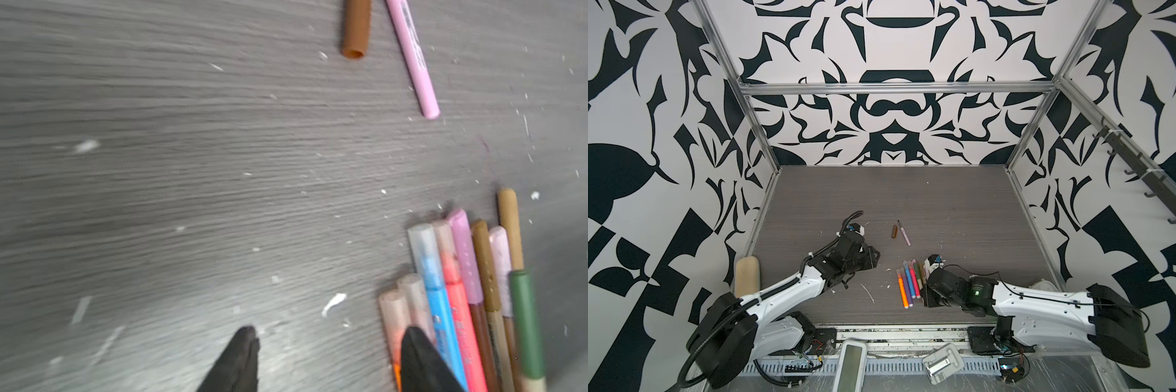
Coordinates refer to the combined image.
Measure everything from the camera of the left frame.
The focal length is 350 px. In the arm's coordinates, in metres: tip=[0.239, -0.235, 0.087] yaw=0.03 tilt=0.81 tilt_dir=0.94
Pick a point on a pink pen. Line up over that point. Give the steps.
Pink pen: pixel (407, 29)
Where the gripper would land: (230, 292)
Offset right in the image ≈ 0.106 m
Offset up in the image ≈ 0.141 m
Image right, in the arm's axes = (cos(yaw), sin(yaw)) = (cos(0.03), sin(0.03)) = (1.000, 0.030)
Image up, in the arm's axes = (-sin(yaw), cos(yaw)) = (-0.030, 1.000)
Move = offset right × image right + offset up × image up = 0.106 × (1.000, 0.030) + 0.141 × (-0.030, 1.000) = (0.102, 0.144) m
Target = tip + move = (0.239, -0.235) + (0.102, 0.144) = (0.341, -0.091) m
Distance to move = √(0.102² + 0.144²) = 0.176 m
Already lined up (within 0.02 m)? 0.176 ≥ 0.02, so no
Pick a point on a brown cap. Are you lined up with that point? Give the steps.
Brown cap: pixel (357, 9)
Where the gripper would land: (230, 292)
Offset right in the image ≈ 0.065 m
Offset up in the image ≈ 0.142 m
Image right, in the arm's axes = (cos(yaw), sin(yaw)) = (cos(0.03), sin(0.03)) = (1.000, 0.030)
Image up, in the arm's axes = (-sin(yaw), cos(yaw)) = (-0.030, 1.000)
Move = offset right × image right + offset up × image up = 0.065 × (1.000, 0.030) + 0.142 × (-0.030, 1.000) = (0.061, 0.144) m
Target = tip + move = (0.239, -0.235) + (0.061, 0.144) = (0.300, -0.091) m
Distance to move = √(0.061² + 0.144²) = 0.156 m
Lined up (within 0.02 m)? 0.156 ≥ 0.02, so no
